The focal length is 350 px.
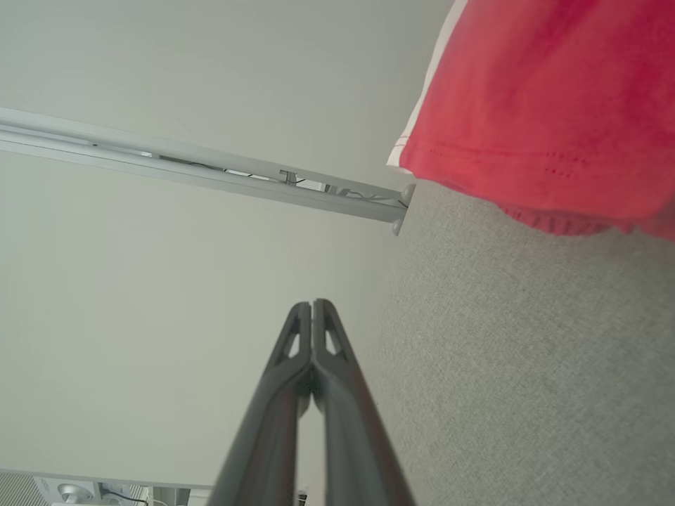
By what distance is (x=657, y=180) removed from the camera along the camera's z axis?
97 millimetres

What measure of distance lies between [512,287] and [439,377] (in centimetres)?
8.8

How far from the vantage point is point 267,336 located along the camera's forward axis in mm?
802

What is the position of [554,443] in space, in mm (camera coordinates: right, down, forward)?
(97, 86, 155)

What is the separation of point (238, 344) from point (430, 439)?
2.126 feet

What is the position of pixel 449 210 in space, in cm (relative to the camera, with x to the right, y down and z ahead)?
(9.3, -3.5, 30.3)

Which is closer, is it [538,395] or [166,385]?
[538,395]

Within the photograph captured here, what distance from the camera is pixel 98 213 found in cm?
61.1

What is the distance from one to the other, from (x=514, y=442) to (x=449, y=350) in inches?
3.12

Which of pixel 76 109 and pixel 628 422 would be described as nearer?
pixel 628 422

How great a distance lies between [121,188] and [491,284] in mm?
631

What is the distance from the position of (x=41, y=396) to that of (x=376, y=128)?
994mm

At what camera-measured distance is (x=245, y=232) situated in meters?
0.676

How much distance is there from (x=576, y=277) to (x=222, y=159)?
1.878ft

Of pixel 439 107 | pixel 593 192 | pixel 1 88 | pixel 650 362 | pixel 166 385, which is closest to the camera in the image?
pixel 593 192

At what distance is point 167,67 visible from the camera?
56.3 centimetres

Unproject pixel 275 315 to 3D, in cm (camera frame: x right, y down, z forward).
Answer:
(-14.5, 14.5, 79.2)

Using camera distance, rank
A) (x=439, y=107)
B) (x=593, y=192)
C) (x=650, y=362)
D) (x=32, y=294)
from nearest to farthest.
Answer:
(x=593, y=192), (x=650, y=362), (x=439, y=107), (x=32, y=294)

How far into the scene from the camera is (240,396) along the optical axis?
0.857 m

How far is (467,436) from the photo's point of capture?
20.8cm

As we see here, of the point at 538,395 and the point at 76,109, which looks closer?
the point at 538,395

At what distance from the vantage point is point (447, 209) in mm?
306

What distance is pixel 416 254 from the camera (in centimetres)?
34.9
